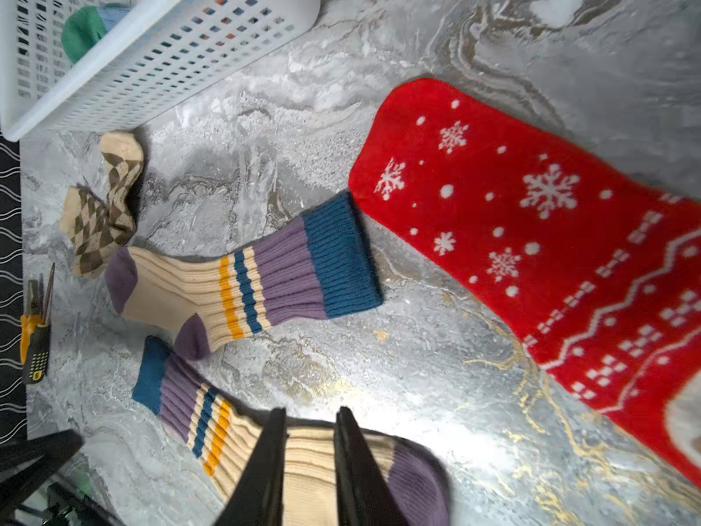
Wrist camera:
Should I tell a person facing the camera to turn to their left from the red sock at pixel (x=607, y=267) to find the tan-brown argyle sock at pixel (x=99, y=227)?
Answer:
no
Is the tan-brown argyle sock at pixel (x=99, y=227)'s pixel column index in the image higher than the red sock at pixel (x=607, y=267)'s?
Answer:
no
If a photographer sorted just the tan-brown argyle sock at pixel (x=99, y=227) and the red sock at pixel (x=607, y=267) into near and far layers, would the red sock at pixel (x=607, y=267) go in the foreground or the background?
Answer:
the foreground
